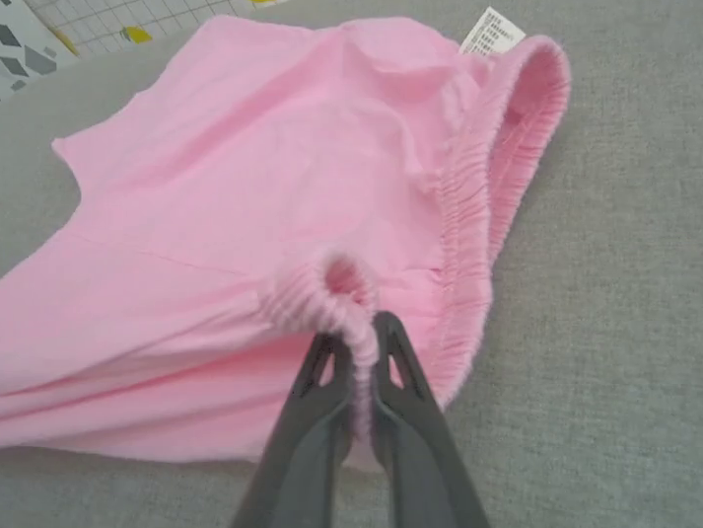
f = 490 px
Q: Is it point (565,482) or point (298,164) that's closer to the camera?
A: Point (565,482)
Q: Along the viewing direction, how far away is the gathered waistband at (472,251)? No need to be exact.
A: 15 cm
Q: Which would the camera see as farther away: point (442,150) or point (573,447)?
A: Point (442,150)
